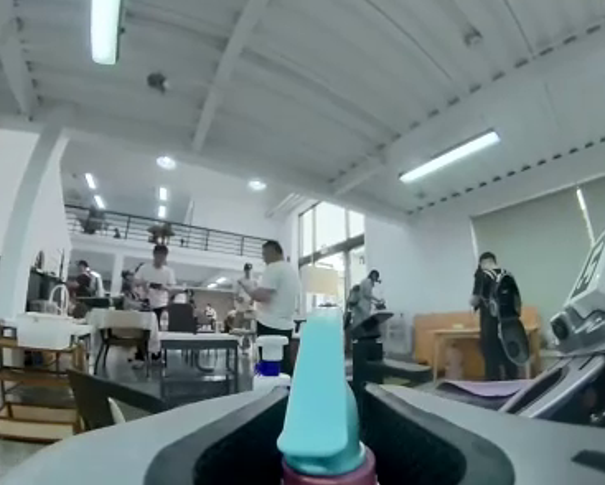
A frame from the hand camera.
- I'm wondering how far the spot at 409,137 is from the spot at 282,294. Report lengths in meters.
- Roughly 2.086 m.
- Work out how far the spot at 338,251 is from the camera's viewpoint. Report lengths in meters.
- 4.778 m.
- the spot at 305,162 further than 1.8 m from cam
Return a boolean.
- true
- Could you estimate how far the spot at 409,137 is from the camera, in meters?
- Depth: 2.461 m.
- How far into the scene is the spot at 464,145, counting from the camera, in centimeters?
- 201.5 cm, roughly.
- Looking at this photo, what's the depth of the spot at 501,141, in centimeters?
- Estimated at 233.4 cm.
